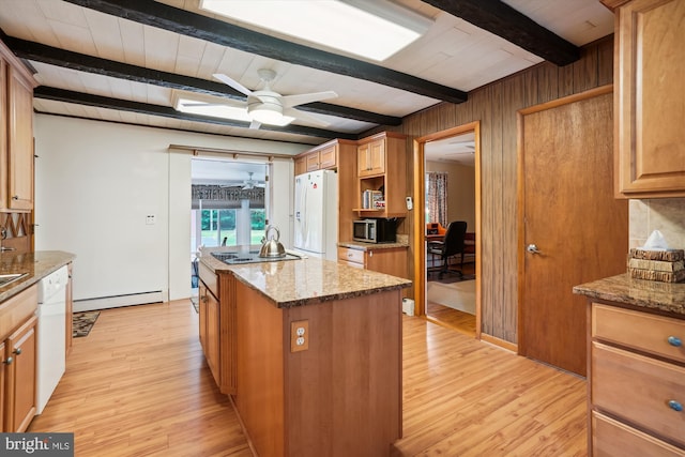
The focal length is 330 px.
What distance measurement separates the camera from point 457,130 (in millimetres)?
3355

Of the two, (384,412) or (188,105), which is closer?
(384,412)

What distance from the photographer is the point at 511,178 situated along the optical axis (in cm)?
284

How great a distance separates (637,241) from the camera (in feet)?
5.85

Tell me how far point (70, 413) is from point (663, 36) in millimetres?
3664

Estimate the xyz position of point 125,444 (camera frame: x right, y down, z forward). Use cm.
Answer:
(-114, 113, 171)

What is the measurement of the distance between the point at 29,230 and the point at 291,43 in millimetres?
3593

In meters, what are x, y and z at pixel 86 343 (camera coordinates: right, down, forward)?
(-2.40, 1.07, 3.05)

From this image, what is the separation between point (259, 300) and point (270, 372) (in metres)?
0.33

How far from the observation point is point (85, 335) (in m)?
3.23

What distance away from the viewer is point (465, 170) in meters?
7.91

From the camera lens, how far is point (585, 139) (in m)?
2.35

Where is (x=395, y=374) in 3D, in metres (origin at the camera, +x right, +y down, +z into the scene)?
(0.26, 0.71, 1.60)

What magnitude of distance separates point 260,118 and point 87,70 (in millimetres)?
1294

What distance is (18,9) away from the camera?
1.88 metres

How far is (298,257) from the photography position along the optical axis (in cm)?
252

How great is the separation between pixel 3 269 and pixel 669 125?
11.8 feet

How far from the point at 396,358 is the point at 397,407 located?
0.82 feet

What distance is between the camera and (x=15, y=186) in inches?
91.7

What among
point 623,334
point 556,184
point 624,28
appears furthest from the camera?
point 556,184

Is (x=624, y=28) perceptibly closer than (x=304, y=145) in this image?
Yes

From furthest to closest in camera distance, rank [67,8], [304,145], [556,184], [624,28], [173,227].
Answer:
[304,145]
[173,227]
[556,184]
[67,8]
[624,28]

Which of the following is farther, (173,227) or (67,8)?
(173,227)
